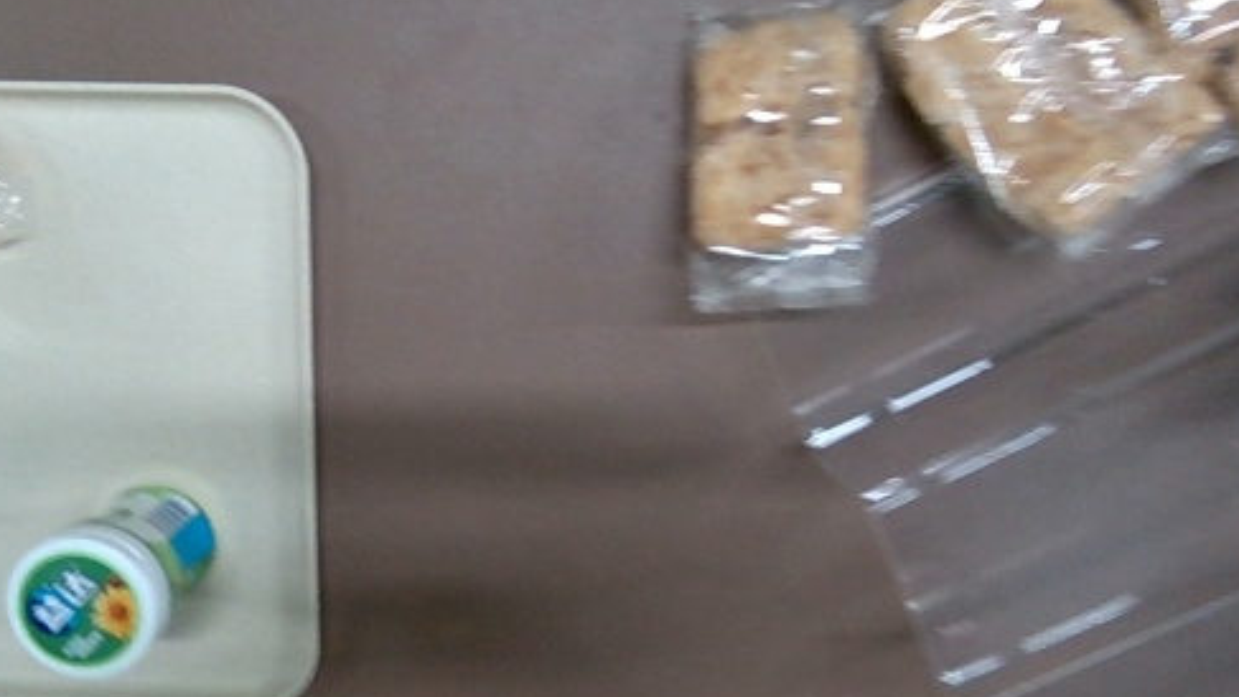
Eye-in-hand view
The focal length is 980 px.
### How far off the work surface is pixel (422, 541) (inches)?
0.0

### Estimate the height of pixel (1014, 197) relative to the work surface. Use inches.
1.6

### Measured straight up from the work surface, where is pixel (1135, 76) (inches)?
1.8

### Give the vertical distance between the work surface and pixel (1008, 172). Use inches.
1.5

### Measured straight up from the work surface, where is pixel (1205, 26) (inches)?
1.4

